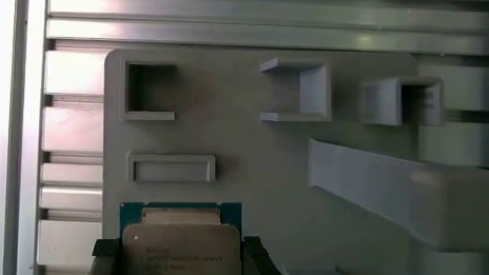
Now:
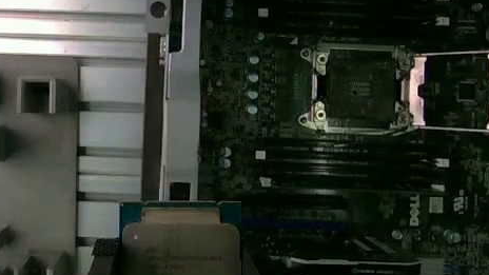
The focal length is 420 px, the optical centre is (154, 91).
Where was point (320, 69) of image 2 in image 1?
out of view
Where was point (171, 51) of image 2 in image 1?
out of view
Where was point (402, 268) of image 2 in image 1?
out of view
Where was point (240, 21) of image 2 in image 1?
out of view
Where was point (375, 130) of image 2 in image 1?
out of view
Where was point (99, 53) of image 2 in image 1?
[440, 50]
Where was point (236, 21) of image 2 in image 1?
out of view
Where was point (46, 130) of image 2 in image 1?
[383, 145]
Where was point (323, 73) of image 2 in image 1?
out of view
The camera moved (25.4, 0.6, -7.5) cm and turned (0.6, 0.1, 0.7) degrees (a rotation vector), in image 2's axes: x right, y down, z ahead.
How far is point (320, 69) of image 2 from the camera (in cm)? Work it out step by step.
In image 1: out of view, so can't triangulate
Depth ≈ 35.0 cm
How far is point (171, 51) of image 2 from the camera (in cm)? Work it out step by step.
In image 1: out of view, so can't triangulate
Depth ≈ 21.8 cm
